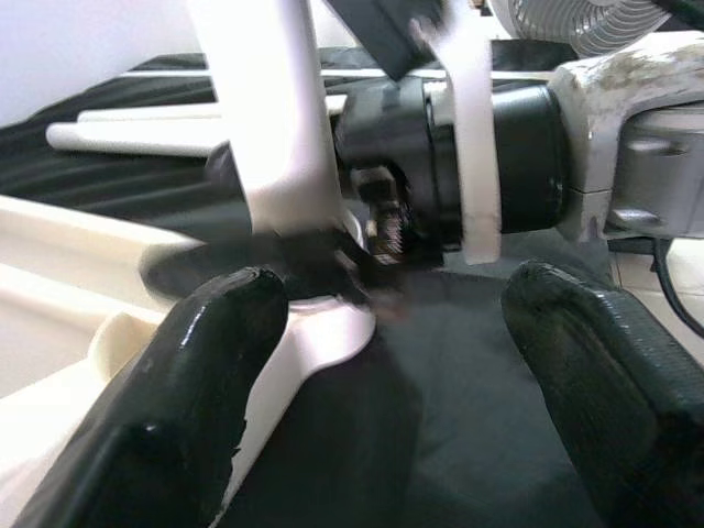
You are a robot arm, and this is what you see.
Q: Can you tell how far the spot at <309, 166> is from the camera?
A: 137 mm
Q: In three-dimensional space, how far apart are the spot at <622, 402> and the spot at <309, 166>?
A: 103 mm
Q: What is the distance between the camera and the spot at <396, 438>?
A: 198 mm
